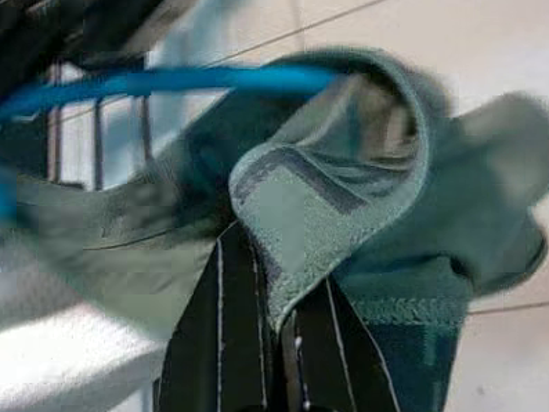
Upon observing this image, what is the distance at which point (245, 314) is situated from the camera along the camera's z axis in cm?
7.7

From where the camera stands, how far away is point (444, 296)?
0.110m

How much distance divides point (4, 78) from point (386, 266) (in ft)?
0.283

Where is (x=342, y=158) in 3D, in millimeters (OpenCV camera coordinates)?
(15, -11, 123)

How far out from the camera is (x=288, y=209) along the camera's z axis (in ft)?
0.305

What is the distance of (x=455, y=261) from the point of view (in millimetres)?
132

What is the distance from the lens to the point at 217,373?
0.070m

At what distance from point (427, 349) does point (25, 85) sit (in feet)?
0.316

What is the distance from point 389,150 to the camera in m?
0.131

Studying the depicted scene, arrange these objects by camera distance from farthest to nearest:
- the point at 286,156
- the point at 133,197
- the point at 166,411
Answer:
the point at 133,197 → the point at 286,156 → the point at 166,411

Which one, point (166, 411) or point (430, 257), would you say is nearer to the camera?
point (166, 411)

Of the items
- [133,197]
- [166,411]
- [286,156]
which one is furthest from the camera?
[133,197]

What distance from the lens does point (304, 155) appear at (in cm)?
11.0

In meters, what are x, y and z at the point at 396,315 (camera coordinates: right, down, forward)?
(0.022, 0.020, 0.105)

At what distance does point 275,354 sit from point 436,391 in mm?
50

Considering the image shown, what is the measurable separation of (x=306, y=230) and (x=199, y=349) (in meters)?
0.026

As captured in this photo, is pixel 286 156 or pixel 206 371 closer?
pixel 206 371

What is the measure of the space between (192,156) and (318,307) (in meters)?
0.090

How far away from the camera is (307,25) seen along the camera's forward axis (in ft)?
3.427

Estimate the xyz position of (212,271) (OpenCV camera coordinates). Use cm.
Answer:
(-0.9, 1.0, 8.4)

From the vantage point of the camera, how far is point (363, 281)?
0.345 ft

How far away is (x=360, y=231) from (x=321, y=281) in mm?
10
